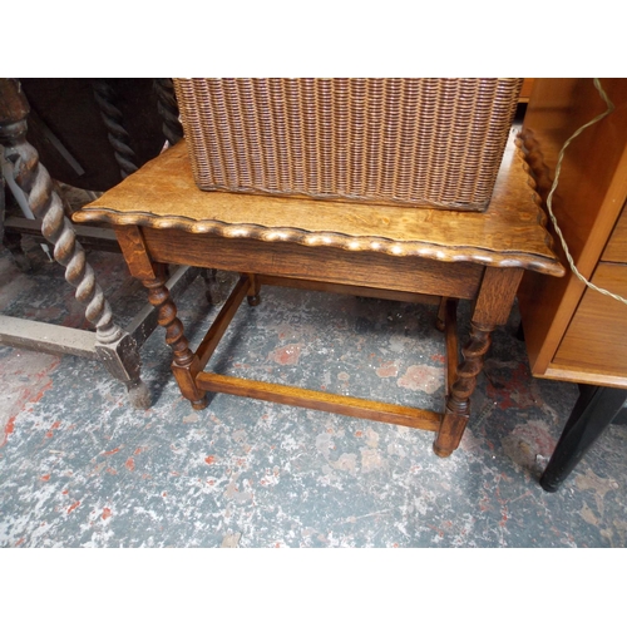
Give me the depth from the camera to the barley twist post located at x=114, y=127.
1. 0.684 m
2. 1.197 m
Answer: 2
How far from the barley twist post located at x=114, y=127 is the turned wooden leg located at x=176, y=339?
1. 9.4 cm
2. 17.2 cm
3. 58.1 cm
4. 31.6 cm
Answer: 3
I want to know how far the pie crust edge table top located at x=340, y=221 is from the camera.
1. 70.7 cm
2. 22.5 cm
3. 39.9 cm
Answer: 1
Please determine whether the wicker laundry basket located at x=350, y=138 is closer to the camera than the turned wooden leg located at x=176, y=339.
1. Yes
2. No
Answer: 1
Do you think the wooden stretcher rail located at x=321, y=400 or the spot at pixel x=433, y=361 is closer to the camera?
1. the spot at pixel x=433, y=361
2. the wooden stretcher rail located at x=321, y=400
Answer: 2
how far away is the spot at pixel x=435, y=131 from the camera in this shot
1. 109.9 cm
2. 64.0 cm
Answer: 2
